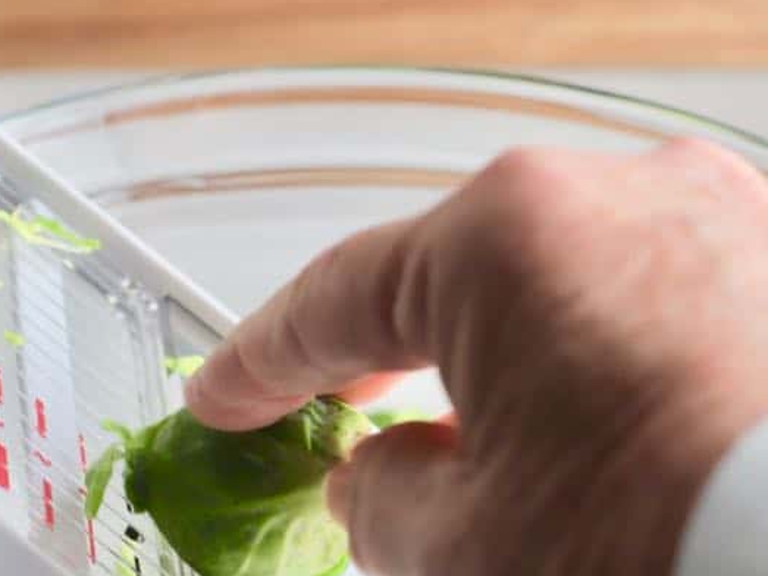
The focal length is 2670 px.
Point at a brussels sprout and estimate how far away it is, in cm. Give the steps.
Position in the image: (241, 495)
Opposite edges: (88, 478), (325, 507)
Span in pixels = √((325 - 88)² + (507 - 478)²) = 239 px
Physical span ≈ 4.0 cm
Depth = focal length · physical span / span in pixels = 2670 · 4.0 / 239 = 44.7 cm
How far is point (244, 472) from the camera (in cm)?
44.4
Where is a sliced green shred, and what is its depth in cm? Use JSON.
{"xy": [47, 231], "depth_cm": 47.8}
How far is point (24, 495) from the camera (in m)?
0.43
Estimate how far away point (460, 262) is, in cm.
36.2
